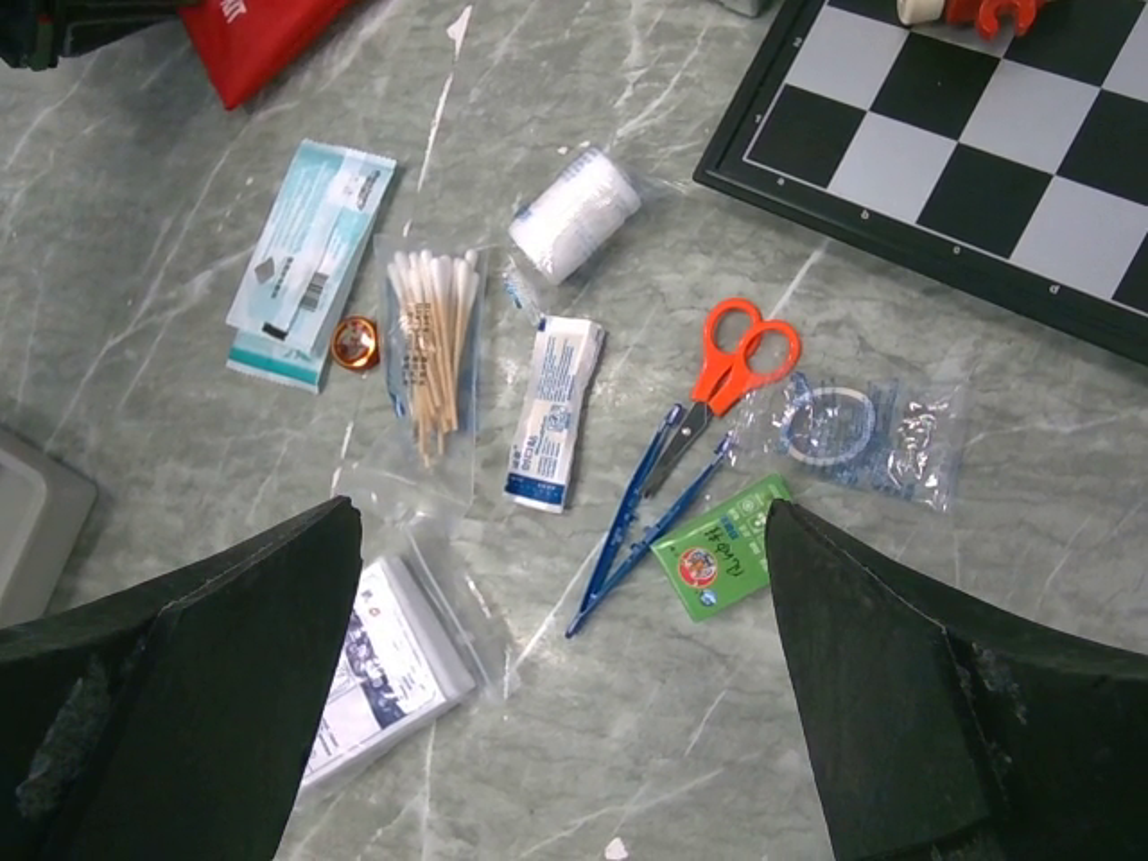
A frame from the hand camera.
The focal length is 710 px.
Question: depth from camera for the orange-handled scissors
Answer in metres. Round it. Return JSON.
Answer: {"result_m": 0.29}

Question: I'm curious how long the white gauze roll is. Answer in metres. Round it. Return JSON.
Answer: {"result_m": 0.05}

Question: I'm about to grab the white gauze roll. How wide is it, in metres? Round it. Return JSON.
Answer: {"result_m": 0.03}

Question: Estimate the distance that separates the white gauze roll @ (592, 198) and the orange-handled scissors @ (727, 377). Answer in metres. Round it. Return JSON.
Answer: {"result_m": 0.09}

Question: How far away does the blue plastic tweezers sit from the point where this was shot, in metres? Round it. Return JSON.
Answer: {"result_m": 0.30}

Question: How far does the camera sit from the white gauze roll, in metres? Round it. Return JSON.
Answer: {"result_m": 0.29}

